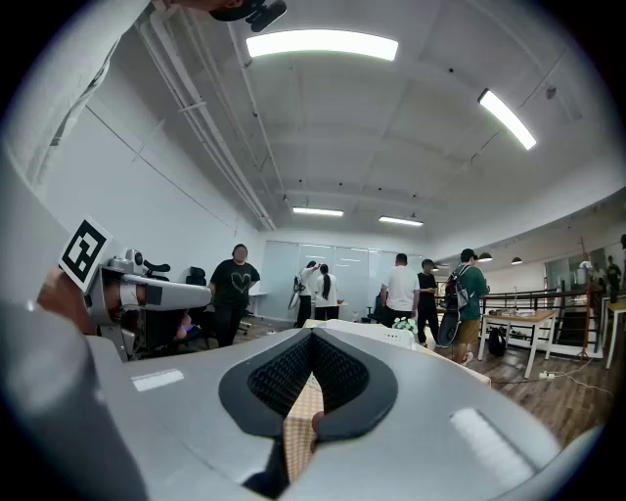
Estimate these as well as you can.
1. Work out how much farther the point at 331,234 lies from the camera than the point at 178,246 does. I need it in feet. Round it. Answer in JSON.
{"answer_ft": 9}
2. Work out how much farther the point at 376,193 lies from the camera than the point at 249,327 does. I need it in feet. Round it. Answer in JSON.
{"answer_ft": 2}
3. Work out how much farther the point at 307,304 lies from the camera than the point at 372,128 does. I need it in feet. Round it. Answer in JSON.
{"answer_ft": 4}
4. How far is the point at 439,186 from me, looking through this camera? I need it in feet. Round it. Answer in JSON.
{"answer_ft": 9}
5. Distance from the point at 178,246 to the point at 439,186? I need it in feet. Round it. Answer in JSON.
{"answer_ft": 18}
